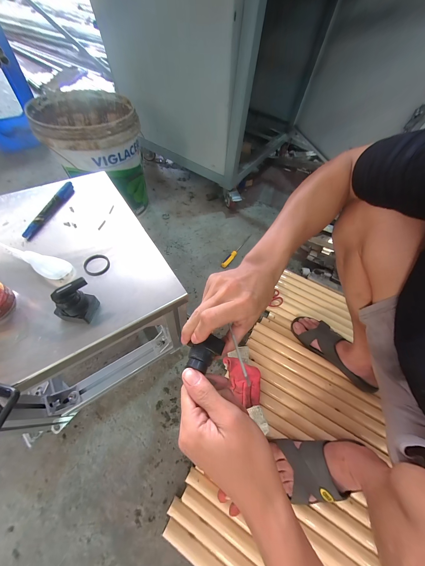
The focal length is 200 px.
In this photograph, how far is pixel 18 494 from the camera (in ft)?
1.350

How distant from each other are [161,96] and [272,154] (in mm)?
744

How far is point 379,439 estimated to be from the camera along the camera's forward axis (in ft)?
1.532

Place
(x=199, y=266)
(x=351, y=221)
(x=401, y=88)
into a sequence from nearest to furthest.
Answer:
(x=351, y=221), (x=199, y=266), (x=401, y=88)

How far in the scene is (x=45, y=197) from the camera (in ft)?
1.145

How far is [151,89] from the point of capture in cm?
69.2

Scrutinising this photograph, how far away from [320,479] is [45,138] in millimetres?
1038

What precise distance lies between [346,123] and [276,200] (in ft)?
1.975

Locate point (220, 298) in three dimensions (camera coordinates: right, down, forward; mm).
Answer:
(9, 17, 208)

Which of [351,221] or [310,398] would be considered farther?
[310,398]

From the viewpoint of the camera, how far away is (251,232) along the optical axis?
891 mm

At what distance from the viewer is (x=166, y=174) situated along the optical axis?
1.030 metres

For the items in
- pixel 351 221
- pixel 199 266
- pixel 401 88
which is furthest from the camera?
pixel 401 88

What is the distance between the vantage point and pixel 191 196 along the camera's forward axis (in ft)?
3.148

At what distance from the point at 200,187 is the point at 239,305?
38.08 inches

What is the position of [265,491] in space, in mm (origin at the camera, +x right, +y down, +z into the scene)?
(41, 163, 155)

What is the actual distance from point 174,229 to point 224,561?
2.947 ft

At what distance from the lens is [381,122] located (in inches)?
44.11

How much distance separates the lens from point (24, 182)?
0.903 m

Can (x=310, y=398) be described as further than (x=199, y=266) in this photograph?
No

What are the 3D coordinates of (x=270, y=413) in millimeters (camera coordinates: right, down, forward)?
(140, 315, 478)

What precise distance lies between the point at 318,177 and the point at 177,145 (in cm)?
111.9

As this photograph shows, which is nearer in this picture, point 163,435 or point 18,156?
point 163,435
